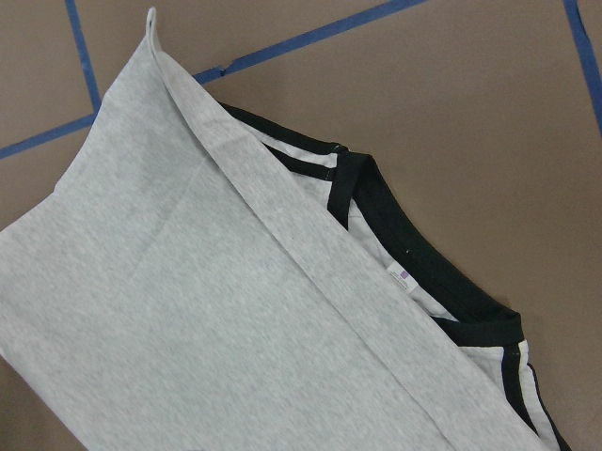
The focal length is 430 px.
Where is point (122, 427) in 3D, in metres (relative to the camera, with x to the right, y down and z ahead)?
(-0.151, 0.171, 0.365)

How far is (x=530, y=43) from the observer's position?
1.032 ft

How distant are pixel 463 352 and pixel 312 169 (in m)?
0.174

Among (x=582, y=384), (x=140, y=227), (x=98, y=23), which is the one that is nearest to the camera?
(x=582, y=384)

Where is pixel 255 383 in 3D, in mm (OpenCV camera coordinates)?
(-36, 125, 339)

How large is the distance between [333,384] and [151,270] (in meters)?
0.174

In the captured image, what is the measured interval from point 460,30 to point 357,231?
0.169 meters

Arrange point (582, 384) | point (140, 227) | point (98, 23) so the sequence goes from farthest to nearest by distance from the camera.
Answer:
1. point (98, 23)
2. point (140, 227)
3. point (582, 384)

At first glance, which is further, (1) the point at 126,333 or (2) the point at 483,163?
(1) the point at 126,333

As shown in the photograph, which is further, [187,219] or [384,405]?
[187,219]

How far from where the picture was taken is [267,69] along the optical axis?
0.353 meters

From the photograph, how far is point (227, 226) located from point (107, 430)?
8.03 inches

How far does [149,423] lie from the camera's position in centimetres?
36.0

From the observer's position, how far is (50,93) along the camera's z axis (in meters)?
0.405

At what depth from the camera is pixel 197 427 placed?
1.151 ft

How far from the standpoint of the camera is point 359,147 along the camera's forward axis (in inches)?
13.40

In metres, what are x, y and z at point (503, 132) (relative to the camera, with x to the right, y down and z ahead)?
(0.148, -0.068, 0.320)

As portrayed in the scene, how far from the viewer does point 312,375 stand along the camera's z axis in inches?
12.92

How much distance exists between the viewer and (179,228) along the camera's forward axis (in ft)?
1.168

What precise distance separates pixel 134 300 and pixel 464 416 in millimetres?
271

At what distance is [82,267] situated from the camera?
0.378m

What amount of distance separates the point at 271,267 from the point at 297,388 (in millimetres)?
94
